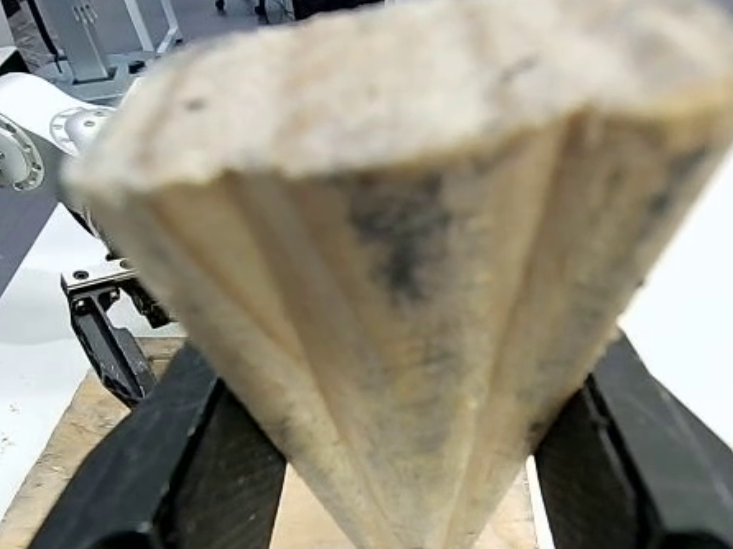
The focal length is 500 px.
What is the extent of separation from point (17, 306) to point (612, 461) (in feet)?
1.415

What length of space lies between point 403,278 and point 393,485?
0.044 m

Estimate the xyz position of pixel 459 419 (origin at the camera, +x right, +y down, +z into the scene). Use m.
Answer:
(0.012, 0.019, 0.063)

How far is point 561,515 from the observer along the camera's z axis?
0.066 metres

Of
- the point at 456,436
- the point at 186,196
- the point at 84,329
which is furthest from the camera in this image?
the point at 84,329

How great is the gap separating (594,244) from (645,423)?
0.078ft

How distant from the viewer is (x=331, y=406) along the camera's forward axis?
6.4 cm

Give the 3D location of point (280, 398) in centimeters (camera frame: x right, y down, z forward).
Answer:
(-1.1, 1.5, 6.3)

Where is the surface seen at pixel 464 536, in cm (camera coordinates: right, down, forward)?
(2.1, 5.6, 10.6)

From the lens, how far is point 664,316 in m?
0.301

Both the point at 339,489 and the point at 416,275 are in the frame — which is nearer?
the point at 416,275

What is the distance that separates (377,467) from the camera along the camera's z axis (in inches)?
2.91

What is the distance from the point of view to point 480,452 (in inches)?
2.79

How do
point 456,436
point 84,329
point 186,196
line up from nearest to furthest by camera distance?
point 186,196 < point 456,436 < point 84,329

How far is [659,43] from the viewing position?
0.041 m

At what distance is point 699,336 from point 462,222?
1.024 feet

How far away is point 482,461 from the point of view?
7.3cm

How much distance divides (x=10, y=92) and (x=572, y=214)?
0.358m

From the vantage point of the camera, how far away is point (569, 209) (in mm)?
44

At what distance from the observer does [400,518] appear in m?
0.090

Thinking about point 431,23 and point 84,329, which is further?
point 84,329

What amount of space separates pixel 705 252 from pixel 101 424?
1.284 ft
